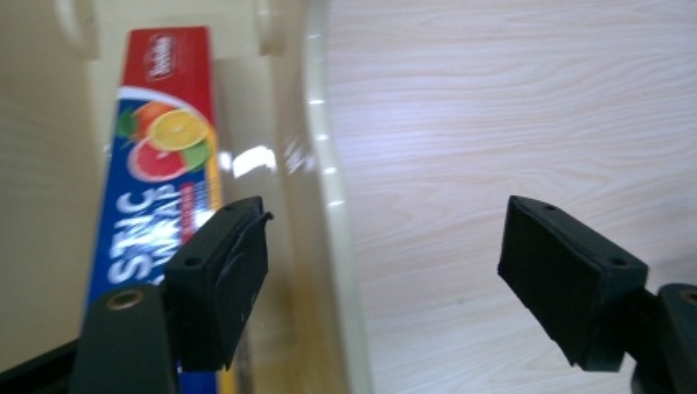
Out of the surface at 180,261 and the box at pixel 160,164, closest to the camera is the surface at 180,261.
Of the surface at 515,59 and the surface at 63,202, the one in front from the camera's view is the surface at 63,202.
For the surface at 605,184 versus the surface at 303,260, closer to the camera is the surface at 303,260.
